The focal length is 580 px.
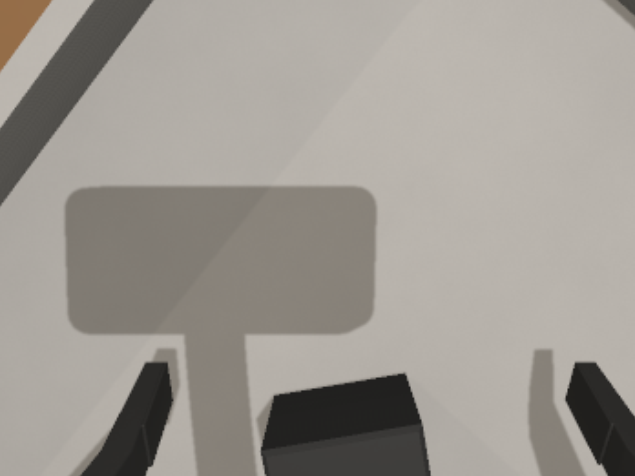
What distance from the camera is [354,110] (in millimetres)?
171

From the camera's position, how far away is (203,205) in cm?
17.6

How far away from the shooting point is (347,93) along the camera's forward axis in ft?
0.558

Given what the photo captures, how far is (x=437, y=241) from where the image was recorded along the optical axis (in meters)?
0.175

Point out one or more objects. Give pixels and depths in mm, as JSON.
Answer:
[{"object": "block", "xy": [347, 458], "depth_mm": 146}, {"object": "tray", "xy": [360, 205], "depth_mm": 174}]

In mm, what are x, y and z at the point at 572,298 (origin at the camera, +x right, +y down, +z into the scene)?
(78, 18, 176)

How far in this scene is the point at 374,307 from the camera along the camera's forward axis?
0.178 m

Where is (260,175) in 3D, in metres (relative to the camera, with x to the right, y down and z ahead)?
(-0.017, -0.018, 0.174)

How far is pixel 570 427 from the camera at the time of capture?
18.2 cm

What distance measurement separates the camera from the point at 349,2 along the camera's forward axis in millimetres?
167

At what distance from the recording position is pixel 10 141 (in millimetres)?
155
